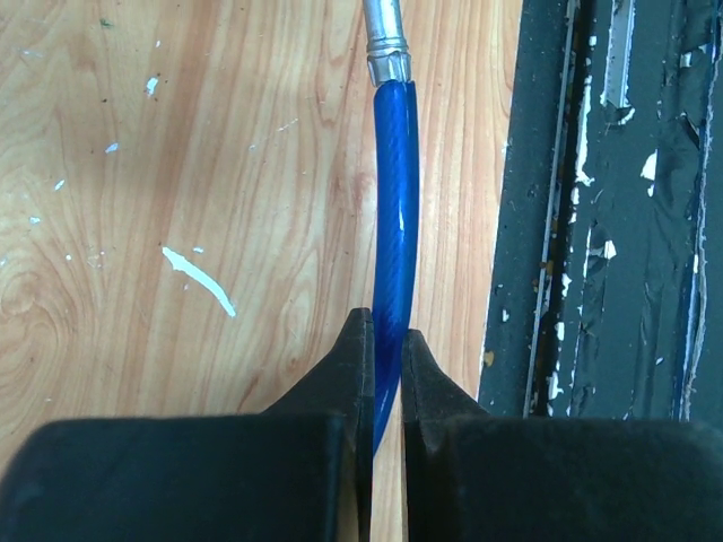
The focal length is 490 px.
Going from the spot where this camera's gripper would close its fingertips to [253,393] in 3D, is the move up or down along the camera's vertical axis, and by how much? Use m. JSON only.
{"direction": "down", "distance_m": 0.024}

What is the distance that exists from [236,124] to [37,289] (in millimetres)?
88

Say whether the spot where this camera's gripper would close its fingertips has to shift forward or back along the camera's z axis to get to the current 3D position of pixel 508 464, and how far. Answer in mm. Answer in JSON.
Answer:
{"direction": "back", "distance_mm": 116}

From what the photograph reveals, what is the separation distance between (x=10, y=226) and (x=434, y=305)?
150 mm

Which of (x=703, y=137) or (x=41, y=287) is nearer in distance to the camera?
(x=41, y=287)

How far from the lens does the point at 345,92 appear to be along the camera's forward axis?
19.0 cm

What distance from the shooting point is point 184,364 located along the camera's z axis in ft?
0.58

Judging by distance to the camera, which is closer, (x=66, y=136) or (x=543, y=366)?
(x=66, y=136)

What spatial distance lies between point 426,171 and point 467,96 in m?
0.04

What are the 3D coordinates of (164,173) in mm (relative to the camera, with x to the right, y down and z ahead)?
(-70, -35, 179)

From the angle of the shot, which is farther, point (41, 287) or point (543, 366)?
point (543, 366)

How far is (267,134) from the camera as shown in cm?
18.5

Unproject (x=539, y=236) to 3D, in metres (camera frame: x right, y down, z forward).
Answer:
(0.077, -0.015, 0.205)

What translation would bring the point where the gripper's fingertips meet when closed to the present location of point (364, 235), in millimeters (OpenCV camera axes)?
(-9, -34, 40)

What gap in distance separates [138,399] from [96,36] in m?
0.13

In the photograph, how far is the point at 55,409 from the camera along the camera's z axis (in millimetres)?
169

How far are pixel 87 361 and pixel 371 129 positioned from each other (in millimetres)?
131

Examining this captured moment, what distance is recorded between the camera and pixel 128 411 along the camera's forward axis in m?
0.17

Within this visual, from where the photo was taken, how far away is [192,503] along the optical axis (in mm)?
32

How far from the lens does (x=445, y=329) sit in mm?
191

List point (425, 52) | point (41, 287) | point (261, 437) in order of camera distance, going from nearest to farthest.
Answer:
point (261, 437)
point (41, 287)
point (425, 52)

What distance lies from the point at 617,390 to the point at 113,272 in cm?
20.4

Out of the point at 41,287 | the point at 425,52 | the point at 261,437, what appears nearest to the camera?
the point at 261,437

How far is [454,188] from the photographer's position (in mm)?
195

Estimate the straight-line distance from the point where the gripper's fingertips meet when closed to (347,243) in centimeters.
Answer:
5.1

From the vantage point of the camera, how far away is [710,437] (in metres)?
0.03

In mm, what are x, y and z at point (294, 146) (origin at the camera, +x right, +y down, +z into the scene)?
(-25, -47, 186)
